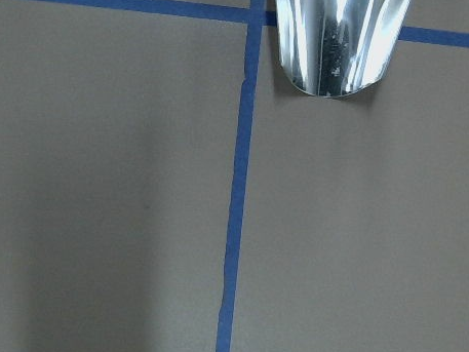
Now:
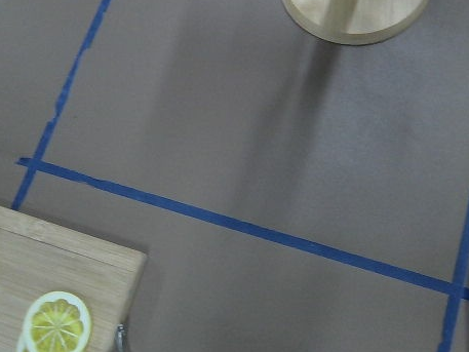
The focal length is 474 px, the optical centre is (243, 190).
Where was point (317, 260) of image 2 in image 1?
[84, 11]
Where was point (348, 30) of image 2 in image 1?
out of view
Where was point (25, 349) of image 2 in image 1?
out of view
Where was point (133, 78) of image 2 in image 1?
out of view
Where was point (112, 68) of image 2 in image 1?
out of view
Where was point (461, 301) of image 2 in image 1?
[263, 28]
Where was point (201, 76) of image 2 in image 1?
out of view
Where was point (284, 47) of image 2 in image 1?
out of view
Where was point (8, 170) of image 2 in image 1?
out of view
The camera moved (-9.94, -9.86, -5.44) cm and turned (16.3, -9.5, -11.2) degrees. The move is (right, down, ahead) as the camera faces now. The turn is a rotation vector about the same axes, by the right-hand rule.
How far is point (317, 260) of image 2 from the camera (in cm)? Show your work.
Match in image 1: (84, 11)
Lens distortion: small
Corrected for the turn = (84, 11) rotated by (-16.3, 9.5, 11.2) degrees = (196, 140)
Disparity in x = 196 − 317 = -121 px
Pixels from centre = 196 − 243 = -47 px
Depth = (focal length × move right − pixels from centre × move ahead) ÷ disparity = (474 × (-9.94) − (-47) × (-5.44)) ÷ (-121) = (-4711.56 − 255.68) ÷ (-121) = -4967.24 ÷ (-121) = 41.1 cm
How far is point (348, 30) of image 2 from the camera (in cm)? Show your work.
Match in image 1: out of view, so can't triangulate
Estimated depth ≈ 45.6 cm
